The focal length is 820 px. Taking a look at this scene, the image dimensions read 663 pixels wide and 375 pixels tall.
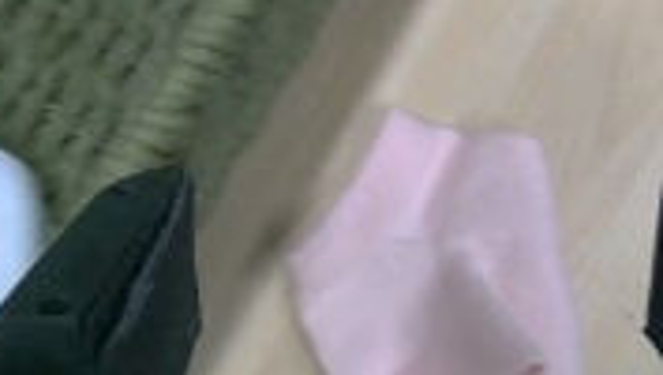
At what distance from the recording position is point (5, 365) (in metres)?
0.07

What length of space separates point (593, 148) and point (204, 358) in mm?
140

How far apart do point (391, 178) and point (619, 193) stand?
0.08m

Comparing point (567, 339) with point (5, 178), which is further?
point (567, 339)

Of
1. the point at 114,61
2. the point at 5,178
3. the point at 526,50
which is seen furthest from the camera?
the point at 526,50

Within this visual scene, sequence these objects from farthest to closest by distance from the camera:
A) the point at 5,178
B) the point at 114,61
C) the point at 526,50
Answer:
the point at 526,50, the point at 114,61, the point at 5,178

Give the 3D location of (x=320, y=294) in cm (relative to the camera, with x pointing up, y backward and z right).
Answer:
(-3.1, -24.0, -0.3)

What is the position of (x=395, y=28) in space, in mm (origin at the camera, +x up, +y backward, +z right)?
(51, -258, 20)

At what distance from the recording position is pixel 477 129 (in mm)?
258

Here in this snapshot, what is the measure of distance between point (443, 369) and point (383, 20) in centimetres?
11.0

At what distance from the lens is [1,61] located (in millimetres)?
230

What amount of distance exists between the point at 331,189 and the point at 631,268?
101 mm

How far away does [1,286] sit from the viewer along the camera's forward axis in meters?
0.20

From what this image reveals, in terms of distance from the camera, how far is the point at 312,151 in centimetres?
24.7

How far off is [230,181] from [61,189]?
4.7 centimetres

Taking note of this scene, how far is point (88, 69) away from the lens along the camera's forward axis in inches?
9.21

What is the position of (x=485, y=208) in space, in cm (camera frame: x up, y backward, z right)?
(-0.6, -25.4, 4.8)

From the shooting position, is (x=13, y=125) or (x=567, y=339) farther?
(x=567, y=339)

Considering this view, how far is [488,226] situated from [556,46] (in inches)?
2.59

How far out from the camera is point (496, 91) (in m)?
0.26

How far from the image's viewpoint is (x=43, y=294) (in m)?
0.07

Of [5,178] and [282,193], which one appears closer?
[5,178]

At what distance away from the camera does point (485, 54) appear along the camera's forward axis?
0.861 feet
